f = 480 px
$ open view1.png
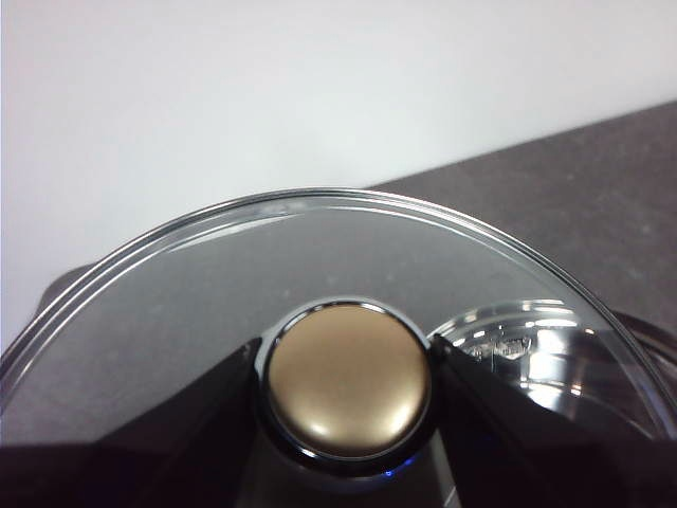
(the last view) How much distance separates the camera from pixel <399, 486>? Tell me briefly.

Its depth is about 12 centimetres.

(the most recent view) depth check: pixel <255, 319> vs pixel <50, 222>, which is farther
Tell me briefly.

Pixel <50, 222>, by depth.

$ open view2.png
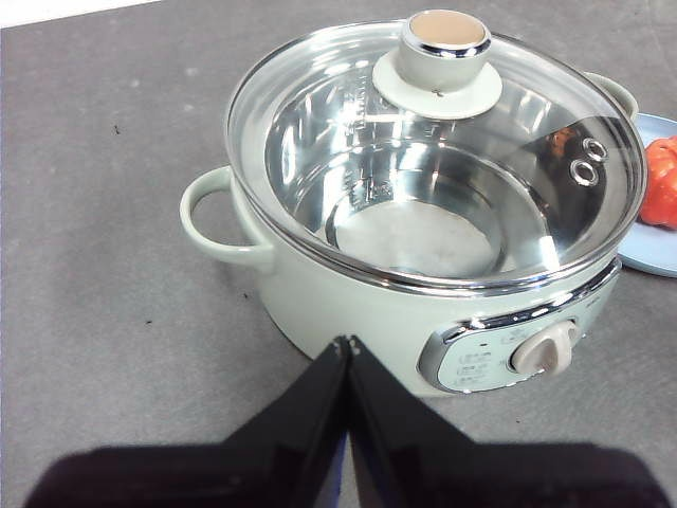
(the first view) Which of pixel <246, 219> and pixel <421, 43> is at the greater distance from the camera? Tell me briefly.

Looks like pixel <421, 43>.

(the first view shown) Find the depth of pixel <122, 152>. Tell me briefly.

Roughly 69 centimetres.

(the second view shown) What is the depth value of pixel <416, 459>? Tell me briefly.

Close to 6 centimetres.

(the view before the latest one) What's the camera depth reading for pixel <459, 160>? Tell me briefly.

It's about 84 centimetres away.

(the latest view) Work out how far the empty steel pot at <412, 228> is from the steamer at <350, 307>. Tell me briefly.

My estimate is 15 centimetres.

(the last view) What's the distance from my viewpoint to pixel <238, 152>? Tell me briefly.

That's 27 centimetres.

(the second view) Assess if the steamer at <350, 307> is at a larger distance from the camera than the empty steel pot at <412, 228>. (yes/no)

no

